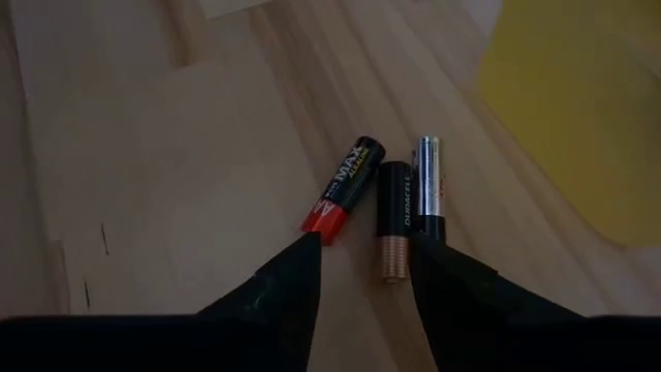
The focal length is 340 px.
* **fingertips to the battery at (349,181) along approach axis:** 3 centimeters
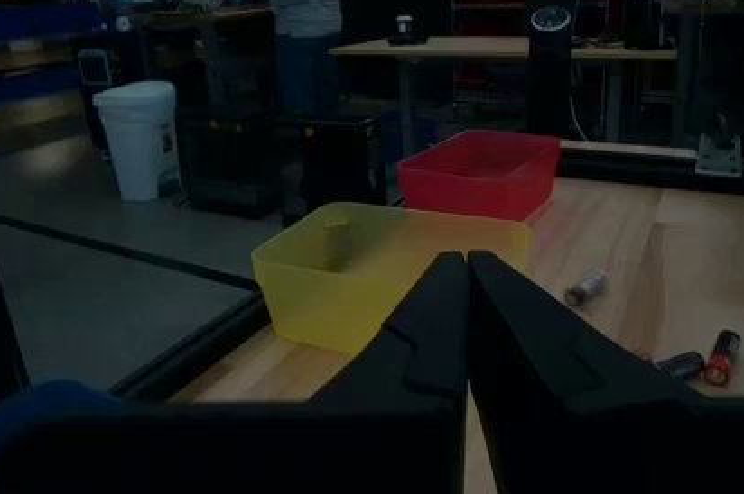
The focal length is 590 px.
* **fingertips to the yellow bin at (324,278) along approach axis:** 25 centimeters
